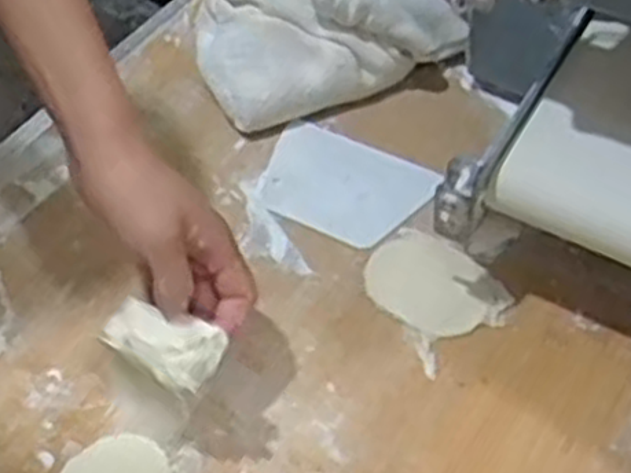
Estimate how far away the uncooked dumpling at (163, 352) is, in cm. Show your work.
Edges: (110, 317), (216, 370)
Real size ≈ 6.6 cm
Size in the image = √((216 − 110)² + (370 − 317)²) = 119 px
Focal length ≈ 950 px
Depth = focal length × real size / size in the image = 950 × 6.6 / 119 = 52.7 cm
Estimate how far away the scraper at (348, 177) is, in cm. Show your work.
Edges: (276, 142), (428, 203)
Real size ≈ 11.8 cm
Size in the image = √((428 − 276)² + (203 − 142)²) = 164 px
Depth = focal length × real size / size in the image = 950 × 11.8 / 164 = 68.4 cm
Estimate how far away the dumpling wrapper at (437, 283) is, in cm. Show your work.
Edges: (388, 238), (492, 322)
Real size ≈ 8.8 cm
Size in the image = √((492 − 388)² + (322 − 238)²) = 134 px
Depth = focal length × real size / size in the image = 950 × 8.8 / 134 = 62.4 cm
